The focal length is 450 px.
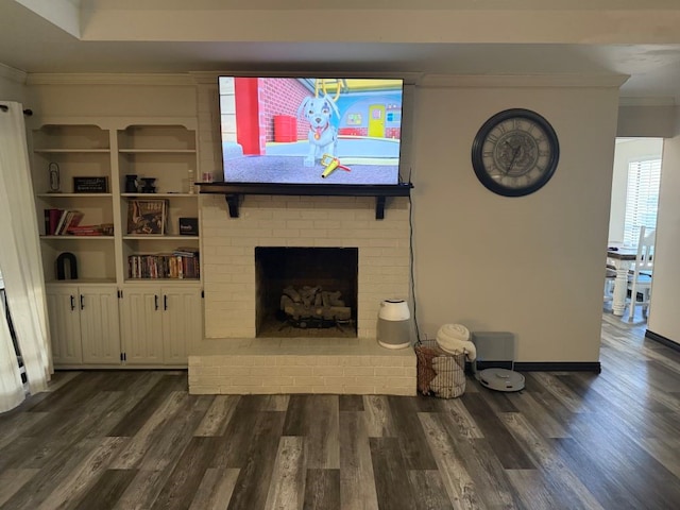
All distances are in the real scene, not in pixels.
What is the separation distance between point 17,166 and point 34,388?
1.59 metres

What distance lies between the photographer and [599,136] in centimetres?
360

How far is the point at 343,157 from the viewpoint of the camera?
328cm

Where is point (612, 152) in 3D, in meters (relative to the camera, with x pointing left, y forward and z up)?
(-2.17, 3.58, 0.82)

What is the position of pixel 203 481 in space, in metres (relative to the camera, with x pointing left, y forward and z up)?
(0.70, 2.30, -1.16)

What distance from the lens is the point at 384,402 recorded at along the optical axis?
321 centimetres

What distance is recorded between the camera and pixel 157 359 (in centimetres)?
374

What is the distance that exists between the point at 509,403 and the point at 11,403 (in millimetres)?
3421

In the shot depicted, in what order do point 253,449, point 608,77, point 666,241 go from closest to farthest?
1. point 253,449
2. point 608,77
3. point 666,241

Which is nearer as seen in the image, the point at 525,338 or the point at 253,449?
the point at 253,449

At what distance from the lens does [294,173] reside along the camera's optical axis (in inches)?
130

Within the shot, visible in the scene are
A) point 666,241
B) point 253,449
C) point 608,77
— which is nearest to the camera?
point 253,449

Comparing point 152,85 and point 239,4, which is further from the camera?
point 152,85

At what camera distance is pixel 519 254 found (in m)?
3.69

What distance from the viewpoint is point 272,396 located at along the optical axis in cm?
328

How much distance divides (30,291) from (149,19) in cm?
203

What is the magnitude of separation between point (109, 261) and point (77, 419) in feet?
4.68

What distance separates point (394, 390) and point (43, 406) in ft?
8.09

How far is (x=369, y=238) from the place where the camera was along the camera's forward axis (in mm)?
3590

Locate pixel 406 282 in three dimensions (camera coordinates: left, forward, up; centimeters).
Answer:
(-54, 363, -22)

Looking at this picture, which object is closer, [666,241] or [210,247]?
[210,247]

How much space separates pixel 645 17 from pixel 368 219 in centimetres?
216

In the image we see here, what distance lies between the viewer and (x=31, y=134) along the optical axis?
3.55 m
